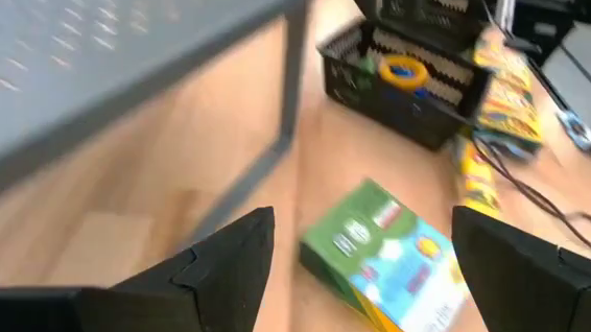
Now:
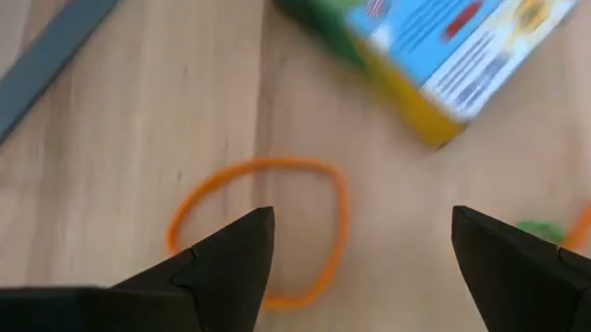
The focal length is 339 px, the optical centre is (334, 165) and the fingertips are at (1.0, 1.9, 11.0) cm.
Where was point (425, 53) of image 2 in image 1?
[399, 303]
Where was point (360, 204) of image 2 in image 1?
out of view
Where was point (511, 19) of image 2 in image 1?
[447, 276]
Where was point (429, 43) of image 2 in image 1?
[400, 296]
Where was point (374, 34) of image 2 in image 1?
[368, 291]
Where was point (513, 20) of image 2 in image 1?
[449, 277]
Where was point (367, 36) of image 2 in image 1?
[364, 292]
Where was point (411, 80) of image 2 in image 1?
[393, 322]
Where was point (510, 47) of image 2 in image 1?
[449, 297]
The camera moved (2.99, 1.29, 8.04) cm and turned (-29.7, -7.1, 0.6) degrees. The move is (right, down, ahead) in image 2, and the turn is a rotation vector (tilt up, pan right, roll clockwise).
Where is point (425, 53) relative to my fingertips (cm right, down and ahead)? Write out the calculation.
Same point in image 1: (399, 303)
Lens distortion: small
Without the rotation = (399, 303) rotated by (29.7, 7.1, -0.6) degrees = (439, 120)
Parallax in y = 120 - 53 = 67 px
Pixels from centre = 120 - 165 = -45 px
Depth = (focal length * move down - pixels from centre * move ahead) / parallax = (339 * 1.29 - (-45) * 8.04) / 67 = (437.31 - (-361.8)) / 67 = 799.11 / 67 = 11.9 cm
Right of the camera = (x - centre x) * depth / focal length = (425 - 334) * 11.9 / 339 = 3.2 cm
Down from the camera = (y - centre y) * depth / focal length = (53 - 165) * 11.9 / 339 = -3.9 cm
Offset = (right, down, depth) - fingertips = (3.2, -3.9, 11.9) - (1.0, 1.9, 11.0) = (2.2, -5.8, 0.9) cm
Between the fingers? no
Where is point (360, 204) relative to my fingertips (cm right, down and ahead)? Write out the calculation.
Same point in image 1: out of view, so can't triangulate
Depth by eye ~ 13.0 cm
Right of the camera = (x - centre x) * depth / focal length = (360 - 334) * 13.0 / 339 = 1.0 cm
Down from the camera = (y - centre y) * depth / focal length = (204 - 165) * 13.0 / 339 = 1.5 cm
Offset = (right, down, depth) - fingertips = (1.0, 1.5, 13.0) - (1.0, 1.9, 11.0) = (0.0, -0.4, 2.0) cm
Between the fingers? no
